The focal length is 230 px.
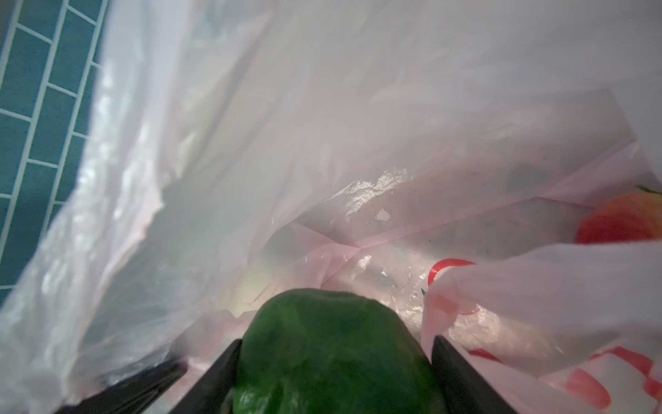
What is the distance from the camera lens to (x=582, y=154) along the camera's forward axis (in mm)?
179

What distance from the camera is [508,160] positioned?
7.93 inches

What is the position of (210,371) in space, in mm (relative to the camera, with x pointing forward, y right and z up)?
(76, -41, -47)

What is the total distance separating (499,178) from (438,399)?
0.190 metres

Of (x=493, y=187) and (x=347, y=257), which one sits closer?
(x=493, y=187)

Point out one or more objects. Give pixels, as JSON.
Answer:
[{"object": "red fruit", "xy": [616, 222]}]

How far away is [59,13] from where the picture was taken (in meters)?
0.390

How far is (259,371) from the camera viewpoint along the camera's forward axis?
0.072 m

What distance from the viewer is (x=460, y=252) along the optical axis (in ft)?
0.695

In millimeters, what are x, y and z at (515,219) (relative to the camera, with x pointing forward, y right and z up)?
(195, 150, -3)

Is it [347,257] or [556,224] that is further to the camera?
[347,257]

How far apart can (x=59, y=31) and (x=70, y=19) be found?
2.5 cm

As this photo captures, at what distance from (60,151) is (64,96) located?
92 millimetres

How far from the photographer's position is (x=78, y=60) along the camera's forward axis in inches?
16.46

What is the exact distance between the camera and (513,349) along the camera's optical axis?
0.609ft

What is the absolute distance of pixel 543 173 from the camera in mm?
189

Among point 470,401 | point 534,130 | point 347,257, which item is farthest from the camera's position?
point 347,257

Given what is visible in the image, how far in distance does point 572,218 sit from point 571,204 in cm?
1.0
